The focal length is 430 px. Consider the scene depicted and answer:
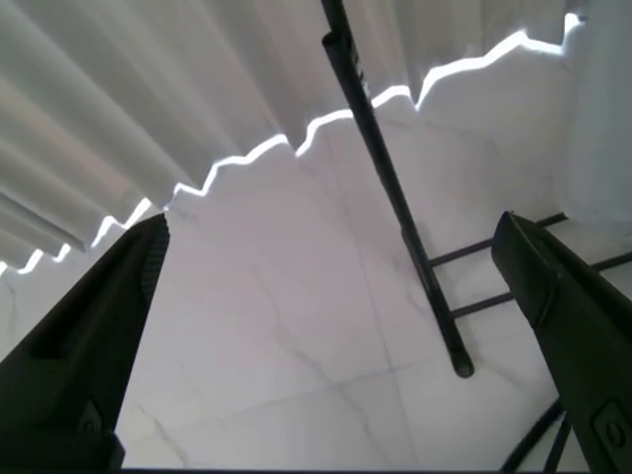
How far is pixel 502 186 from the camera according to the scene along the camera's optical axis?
114.7 cm

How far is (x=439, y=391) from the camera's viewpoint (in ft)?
3.128

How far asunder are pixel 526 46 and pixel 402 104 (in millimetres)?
402

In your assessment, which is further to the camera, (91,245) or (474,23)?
(91,245)

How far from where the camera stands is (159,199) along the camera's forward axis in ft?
5.079

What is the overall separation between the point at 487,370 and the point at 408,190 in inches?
20.87

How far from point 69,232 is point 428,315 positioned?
131.6 centimetres

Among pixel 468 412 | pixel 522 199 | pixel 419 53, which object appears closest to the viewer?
pixel 468 412

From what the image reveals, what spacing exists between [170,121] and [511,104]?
1.035m

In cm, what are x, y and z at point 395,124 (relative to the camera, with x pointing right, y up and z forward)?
(25.3, 35.8, 137.6)

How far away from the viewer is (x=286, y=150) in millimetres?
1496

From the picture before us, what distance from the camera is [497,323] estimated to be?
98.2 cm

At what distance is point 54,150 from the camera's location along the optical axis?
1306 millimetres

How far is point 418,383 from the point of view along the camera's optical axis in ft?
3.203

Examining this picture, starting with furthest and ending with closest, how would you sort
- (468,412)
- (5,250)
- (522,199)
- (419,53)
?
(5,250), (419,53), (522,199), (468,412)

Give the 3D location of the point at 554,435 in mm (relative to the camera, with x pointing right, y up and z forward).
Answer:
(463, -385, 843)

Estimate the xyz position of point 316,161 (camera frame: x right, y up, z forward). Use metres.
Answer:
(0.002, 0.252, 1.431)

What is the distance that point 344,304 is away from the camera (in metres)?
1.142

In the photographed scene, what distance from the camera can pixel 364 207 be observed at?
50.25 inches

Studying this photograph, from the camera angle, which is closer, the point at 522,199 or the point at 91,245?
the point at 522,199

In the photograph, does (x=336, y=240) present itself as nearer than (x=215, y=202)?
Yes

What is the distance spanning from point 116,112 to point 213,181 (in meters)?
0.413

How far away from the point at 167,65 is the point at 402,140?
2.389ft
